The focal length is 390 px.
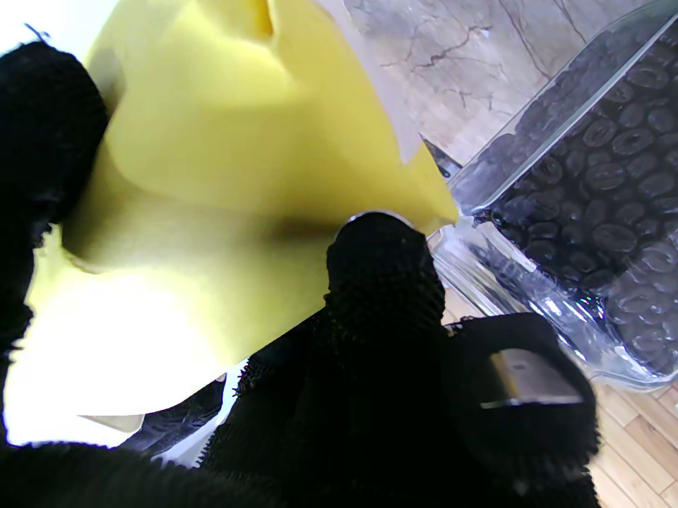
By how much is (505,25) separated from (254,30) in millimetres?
233

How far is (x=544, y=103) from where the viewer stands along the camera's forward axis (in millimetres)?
163

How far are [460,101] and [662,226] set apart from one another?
307mm

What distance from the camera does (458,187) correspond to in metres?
0.169

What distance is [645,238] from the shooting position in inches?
4.68

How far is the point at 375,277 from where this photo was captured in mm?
74

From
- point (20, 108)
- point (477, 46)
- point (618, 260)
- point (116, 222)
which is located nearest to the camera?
point (20, 108)

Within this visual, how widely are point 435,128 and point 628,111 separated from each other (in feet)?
1.332

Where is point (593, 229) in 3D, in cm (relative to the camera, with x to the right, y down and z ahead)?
(8.2, -0.8, 12.5)

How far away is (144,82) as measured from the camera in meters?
0.080

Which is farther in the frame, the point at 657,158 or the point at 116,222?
the point at 657,158

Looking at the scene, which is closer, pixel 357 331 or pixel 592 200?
pixel 357 331

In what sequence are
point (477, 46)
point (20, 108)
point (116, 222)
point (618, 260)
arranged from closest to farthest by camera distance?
point (20, 108), point (116, 222), point (618, 260), point (477, 46)

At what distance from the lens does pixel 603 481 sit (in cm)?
47.2

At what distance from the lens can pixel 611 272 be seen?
0.121 m

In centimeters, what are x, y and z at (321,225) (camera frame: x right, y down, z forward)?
(-0.4, -0.7, 9.7)

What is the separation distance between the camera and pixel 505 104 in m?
0.323

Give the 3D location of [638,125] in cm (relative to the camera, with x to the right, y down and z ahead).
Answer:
(9.8, -4.2, 12.7)

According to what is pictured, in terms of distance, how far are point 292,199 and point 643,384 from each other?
13.8 cm

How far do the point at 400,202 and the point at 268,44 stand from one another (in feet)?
0.155

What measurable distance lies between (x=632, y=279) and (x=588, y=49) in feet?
0.352

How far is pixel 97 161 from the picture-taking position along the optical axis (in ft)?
0.278
